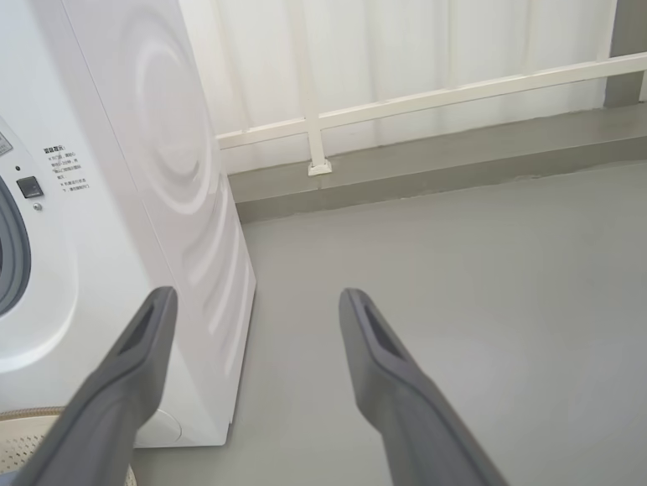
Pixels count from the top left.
The distance between the lens and the white railing at (464, 91) is 1.260 m.
The vector from the point at (331, 113) to the white railing at (464, 91) has a length of 0.369 m.
The point at (399, 91) appears at a camera distance of 1.274 m.
